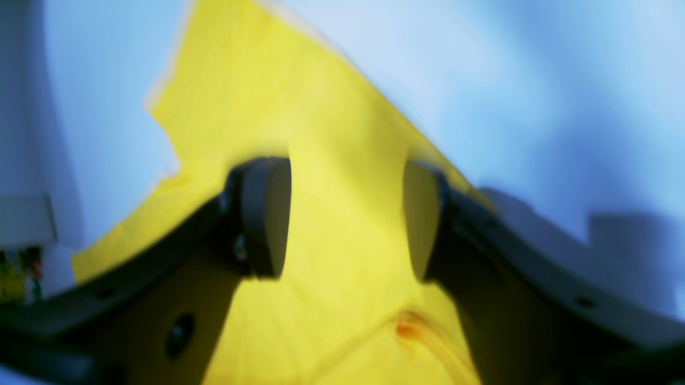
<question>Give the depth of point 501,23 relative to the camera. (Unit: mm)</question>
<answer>174 millimeters</answer>
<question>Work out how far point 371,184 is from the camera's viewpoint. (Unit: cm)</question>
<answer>22.1 centimeters</answer>
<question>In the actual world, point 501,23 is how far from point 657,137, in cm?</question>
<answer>10.0 centimeters</answer>
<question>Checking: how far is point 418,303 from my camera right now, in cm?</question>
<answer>20.6 centimeters</answer>
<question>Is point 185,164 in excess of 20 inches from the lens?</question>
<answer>No</answer>
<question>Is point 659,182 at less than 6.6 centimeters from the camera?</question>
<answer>No</answer>
